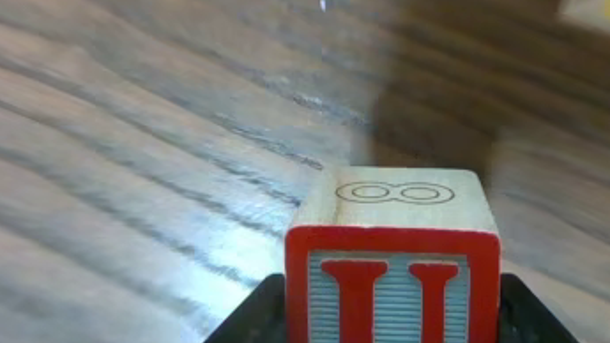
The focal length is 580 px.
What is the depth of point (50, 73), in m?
0.13
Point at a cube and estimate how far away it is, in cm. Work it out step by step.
Location: (391, 243)
Opposite edges: (287, 294), (497, 294)
Apparent size = 497 - 287 = 210 px
Real size ~ 2.9 cm
Depth = focal length * real size / apparent size = 580 * 2.9 / 210 = 8.0 cm
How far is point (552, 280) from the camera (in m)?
0.13
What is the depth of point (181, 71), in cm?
13.1
